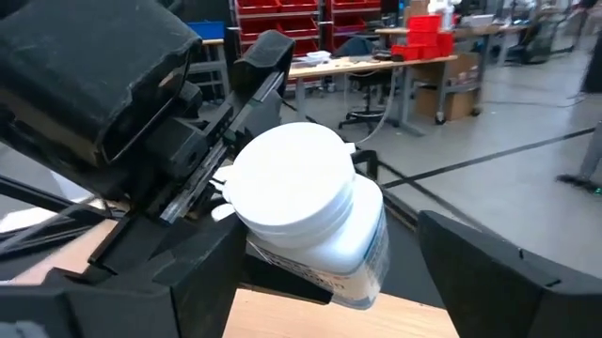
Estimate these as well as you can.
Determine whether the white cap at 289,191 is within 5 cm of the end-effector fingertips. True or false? True.
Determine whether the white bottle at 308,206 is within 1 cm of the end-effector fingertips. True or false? False.
